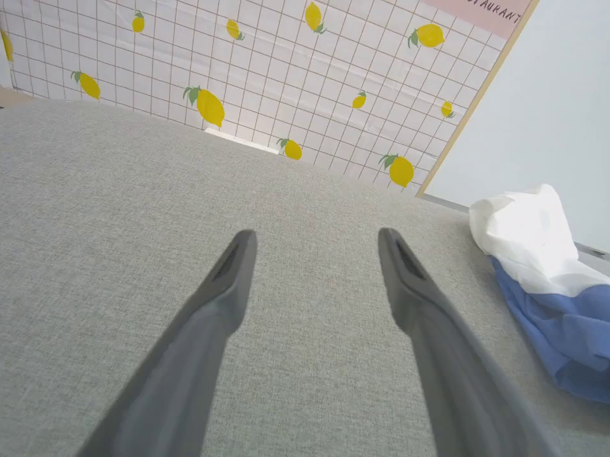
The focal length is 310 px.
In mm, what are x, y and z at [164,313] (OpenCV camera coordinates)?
(-87, 53, 193)

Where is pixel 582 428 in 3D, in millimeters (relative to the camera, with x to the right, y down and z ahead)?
(199, 144, 216)

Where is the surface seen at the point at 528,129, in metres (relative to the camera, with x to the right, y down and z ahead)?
(0.744, -0.330, 1.012)

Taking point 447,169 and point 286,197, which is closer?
point 286,197

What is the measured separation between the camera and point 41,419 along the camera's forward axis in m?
0.138

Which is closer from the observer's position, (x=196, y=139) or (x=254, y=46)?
(x=196, y=139)

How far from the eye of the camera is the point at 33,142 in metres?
0.292

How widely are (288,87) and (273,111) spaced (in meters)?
0.078

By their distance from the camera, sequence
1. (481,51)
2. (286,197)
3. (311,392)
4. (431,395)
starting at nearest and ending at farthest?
(431,395) < (311,392) < (286,197) < (481,51)

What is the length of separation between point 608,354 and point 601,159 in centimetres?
124.0

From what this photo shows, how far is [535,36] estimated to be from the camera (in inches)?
33.17

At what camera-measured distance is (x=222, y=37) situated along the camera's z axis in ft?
2.507

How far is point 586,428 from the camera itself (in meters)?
0.216

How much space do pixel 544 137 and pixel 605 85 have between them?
0.214 m

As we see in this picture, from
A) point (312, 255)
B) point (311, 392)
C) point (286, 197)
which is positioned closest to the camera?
point (311, 392)

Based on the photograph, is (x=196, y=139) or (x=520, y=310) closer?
(x=520, y=310)

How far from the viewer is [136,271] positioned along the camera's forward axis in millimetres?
210

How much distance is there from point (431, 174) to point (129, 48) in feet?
3.012

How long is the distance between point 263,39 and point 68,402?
0.832 meters

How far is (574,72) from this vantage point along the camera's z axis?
2.925 ft

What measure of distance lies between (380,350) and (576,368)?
0.512 ft

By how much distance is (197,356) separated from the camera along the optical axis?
0.071 m

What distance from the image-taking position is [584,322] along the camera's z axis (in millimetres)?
225
